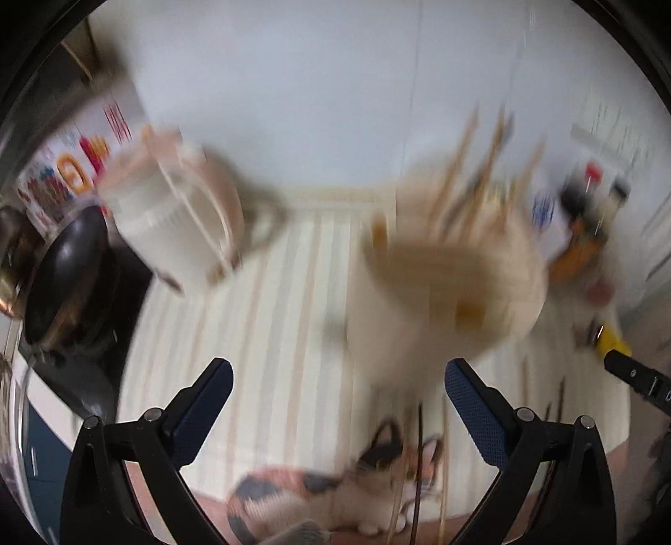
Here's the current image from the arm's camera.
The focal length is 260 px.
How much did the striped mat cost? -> The photo can't tell me that.
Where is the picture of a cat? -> The cat picture is on the striped mat, near its front edge.
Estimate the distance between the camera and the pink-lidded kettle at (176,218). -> 23.6 centimetres
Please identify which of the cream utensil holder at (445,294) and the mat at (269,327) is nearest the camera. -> the cream utensil holder
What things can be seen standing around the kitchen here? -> A pink-lidded pitcher, a cream utensil holder, chopsticks, bottles and a dark pan.
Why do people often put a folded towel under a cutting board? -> To stop it from slipping.
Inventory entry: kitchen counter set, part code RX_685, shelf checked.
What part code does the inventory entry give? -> RX_685
